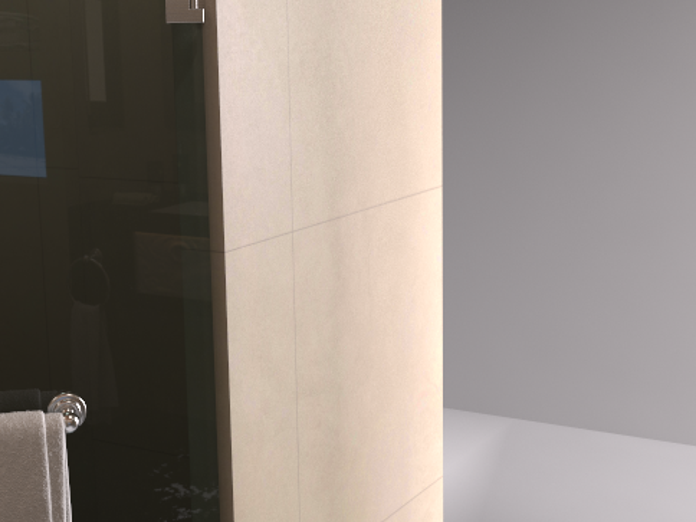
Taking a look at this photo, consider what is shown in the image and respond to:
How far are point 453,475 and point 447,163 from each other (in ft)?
3.94

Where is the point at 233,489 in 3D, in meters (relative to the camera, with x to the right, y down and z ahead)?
(-0.18, 0.37, 2.05)

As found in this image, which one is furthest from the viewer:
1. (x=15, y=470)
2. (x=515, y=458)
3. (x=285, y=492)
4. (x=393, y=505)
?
(x=515, y=458)

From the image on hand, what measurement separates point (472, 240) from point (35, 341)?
1.79 m

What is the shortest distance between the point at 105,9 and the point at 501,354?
215cm

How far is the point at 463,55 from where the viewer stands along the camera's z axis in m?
4.69

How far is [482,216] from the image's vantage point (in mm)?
4764

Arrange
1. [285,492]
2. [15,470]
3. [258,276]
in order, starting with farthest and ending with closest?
[285,492] > [258,276] > [15,470]

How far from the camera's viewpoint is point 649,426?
4598mm

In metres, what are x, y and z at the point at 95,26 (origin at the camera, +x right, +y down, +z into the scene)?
(-1.04, -0.97, 5.22)

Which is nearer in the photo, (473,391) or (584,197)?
(584,197)

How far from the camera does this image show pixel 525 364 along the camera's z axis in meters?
4.79

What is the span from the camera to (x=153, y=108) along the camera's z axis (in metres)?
5.26

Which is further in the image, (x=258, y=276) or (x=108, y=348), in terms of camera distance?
(x=108, y=348)

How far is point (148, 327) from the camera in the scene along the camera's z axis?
5.15 meters

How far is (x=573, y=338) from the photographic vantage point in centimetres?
468

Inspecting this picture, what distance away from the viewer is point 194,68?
4.96 m

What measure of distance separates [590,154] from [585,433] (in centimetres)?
101

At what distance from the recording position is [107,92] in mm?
5216

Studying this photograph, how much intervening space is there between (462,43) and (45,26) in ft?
5.82

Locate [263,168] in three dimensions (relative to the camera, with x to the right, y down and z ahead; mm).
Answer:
(-136, -149, 2051)

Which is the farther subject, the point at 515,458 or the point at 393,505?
the point at 515,458

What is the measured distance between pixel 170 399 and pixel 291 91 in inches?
126
